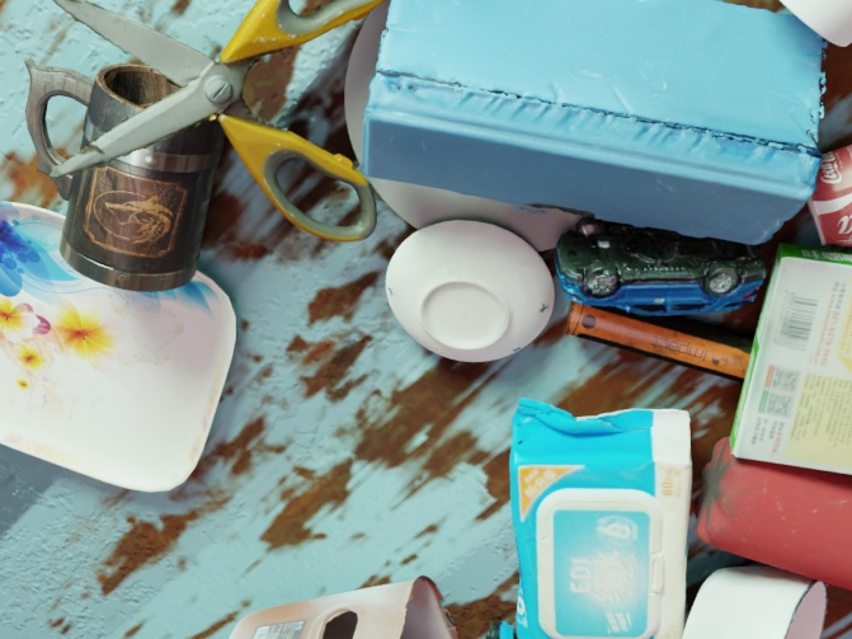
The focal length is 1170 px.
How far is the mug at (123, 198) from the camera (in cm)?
66.7
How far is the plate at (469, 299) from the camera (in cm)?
70.3
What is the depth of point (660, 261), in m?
0.646
